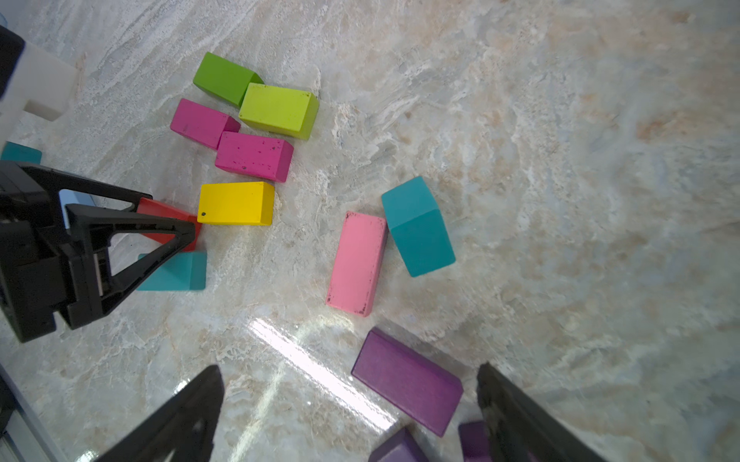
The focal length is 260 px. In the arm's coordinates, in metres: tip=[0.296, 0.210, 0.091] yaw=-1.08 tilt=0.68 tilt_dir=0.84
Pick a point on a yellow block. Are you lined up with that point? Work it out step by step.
Yellow block: pixel (232, 203)
Going straight down, the gripper lands at: (384, 339)
Error right in the image ≈ -0.118 m
Error up in the image ≈ 0.088 m
Image right, in the arm's axes = (cos(yaw), sin(yaw)) = (cos(-1.08), sin(-1.08)) = (0.471, -0.882)
Image up, in the arm's axes = (-sin(yaw), cos(yaw)) = (0.882, 0.471)
Move = error right × image right + error up × image up = -0.118 × (0.471, -0.882) + 0.088 × (0.882, 0.471) = (0.022, 0.146) m
Target = tip + move = (0.296, 0.210) + (0.022, 0.146) = (0.318, 0.356) m
Distance to move = √(0.022² + 0.146²) = 0.148 m
Lined up (within 0.02 m)? 0.148 ≥ 0.02, so no
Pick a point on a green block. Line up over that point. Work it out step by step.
Green block: pixel (222, 77)
Going straight down, the gripper lands at: (384, 339)
Error right in the image ≈ -0.137 m
Error up in the image ≈ 0.192 m
Image right, in the arm's axes = (cos(yaw), sin(yaw)) = (cos(-1.08), sin(-1.08)) = (0.471, -0.882)
Image up, in the arm's axes = (-sin(yaw), cos(yaw)) = (0.882, 0.471)
Move = error right × image right + error up × image up = -0.137 × (0.471, -0.882) + 0.192 × (0.882, 0.471) = (0.105, 0.211) m
Target = tip + move = (0.296, 0.210) + (0.105, 0.211) = (0.401, 0.421) m
Distance to move = √(0.105² + 0.211²) = 0.236 m
Already lined up (within 0.02 m)? 0.236 ≥ 0.02, so no
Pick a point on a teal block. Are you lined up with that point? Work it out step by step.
Teal block: pixel (417, 228)
Going straight down, the gripper lands at: (384, 339)
Error right in the image ≈ 0.021 m
Error up in the image ≈ 0.061 m
Image right, in the arm's axes = (cos(yaw), sin(yaw)) = (cos(-1.08), sin(-1.08)) = (0.471, -0.882)
Image up, in the arm's axes = (-sin(yaw), cos(yaw)) = (0.882, 0.471)
Move = error right × image right + error up × image up = 0.021 × (0.471, -0.882) + 0.061 × (0.882, 0.471) = (0.064, 0.010) m
Target = tip + move = (0.296, 0.210) + (0.064, 0.010) = (0.360, 0.220) m
Distance to move = √(0.064² + 0.010²) = 0.065 m
Lined up (within 0.02 m)? 0.065 ≥ 0.02, so no
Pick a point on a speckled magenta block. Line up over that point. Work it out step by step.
Speckled magenta block: pixel (258, 156)
Going straight down, the gripper lands at: (384, 339)
Error right in the image ≈ -0.096 m
Error up in the image ≈ 0.121 m
Image right, in the arm's axes = (cos(yaw), sin(yaw)) = (cos(-1.08), sin(-1.08)) = (0.471, -0.882)
Image up, in the arm's axes = (-sin(yaw), cos(yaw)) = (0.882, 0.471)
Move = error right × image right + error up × image up = -0.096 × (0.471, -0.882) + 0.121 × (0.882, 0.471) = (0.062, 0.142) m
Target = tip + move = (0.296, 0.210) + (0.062, 0.142) = (0.358, 0.352) m
Distance to move = √(0.062² + 0.142²) = 0.155 m
Already lined up (within 0.02 m)? 0.155 ≥ 0.02, so no
